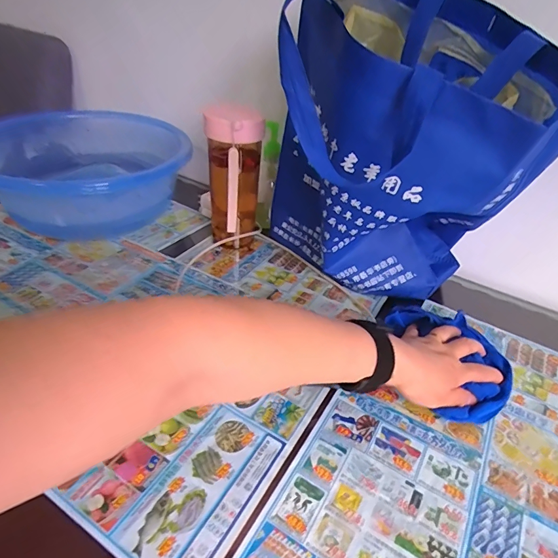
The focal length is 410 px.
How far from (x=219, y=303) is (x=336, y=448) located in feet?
0.672

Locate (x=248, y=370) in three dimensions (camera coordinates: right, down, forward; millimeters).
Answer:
(-20, 59, 260)

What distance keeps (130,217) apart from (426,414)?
0.484m

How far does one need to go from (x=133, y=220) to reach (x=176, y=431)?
36.5 cm

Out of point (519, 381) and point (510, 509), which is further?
point (519, 381)

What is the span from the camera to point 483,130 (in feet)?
1.068

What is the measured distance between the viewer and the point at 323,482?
350 millimetres

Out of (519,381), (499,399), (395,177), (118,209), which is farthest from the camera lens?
(118,209)

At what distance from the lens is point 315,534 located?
1.041 feet

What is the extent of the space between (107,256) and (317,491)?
438 millimetres

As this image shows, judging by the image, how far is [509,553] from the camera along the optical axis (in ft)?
1.037

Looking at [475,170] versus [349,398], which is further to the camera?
[349,398]

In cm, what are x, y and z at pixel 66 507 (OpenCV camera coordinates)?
(-16.6, 17.8, 31.6)

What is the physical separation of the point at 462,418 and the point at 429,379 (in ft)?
0.183

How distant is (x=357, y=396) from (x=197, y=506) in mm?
187

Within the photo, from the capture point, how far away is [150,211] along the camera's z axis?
628 millimetres

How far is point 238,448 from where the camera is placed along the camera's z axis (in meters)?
0.369

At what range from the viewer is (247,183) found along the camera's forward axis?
0.593 meters

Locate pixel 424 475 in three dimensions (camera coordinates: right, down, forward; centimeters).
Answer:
(13.0, 17.5, 36.1)

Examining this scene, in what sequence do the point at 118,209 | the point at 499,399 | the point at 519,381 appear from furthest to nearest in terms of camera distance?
the point at 118,209, the point at 519,381, the point at 499,399

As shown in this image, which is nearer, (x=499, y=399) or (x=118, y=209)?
(x=499, y=399)

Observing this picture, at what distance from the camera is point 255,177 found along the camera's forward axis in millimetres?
599

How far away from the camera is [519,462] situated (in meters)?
0.378
